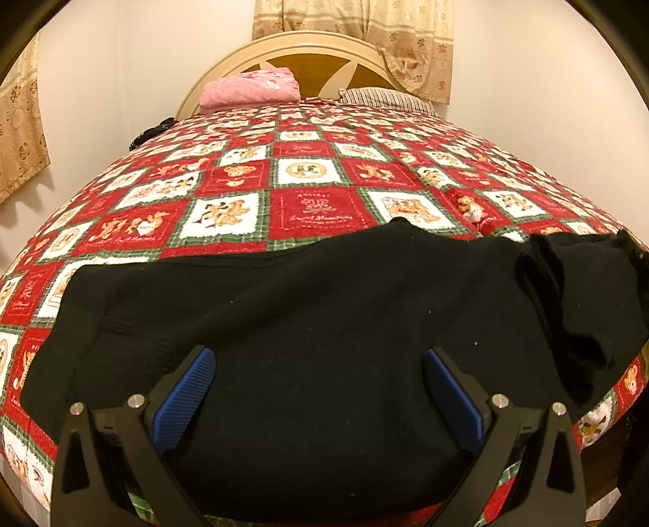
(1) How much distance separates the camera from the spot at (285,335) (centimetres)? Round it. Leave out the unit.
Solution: 11
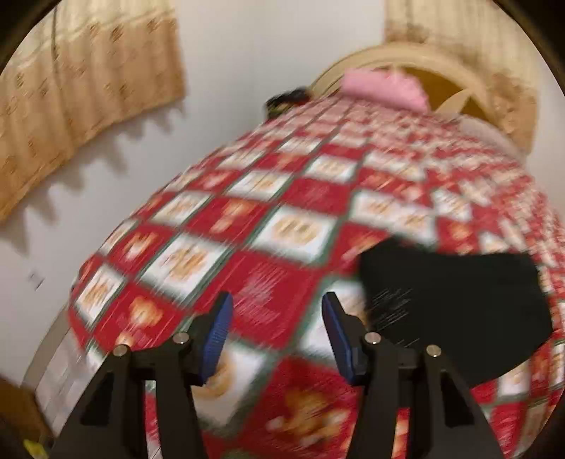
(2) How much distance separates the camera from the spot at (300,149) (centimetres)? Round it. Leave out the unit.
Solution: 47
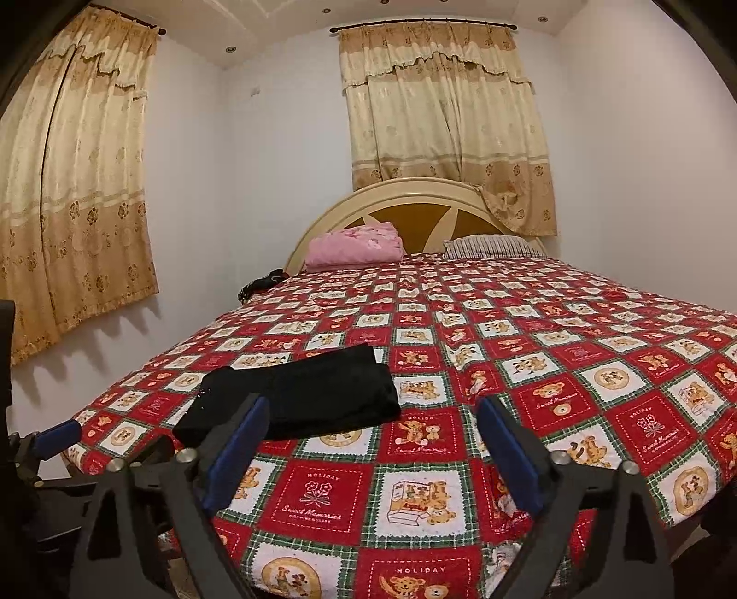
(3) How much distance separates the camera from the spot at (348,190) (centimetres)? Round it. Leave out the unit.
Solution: 190
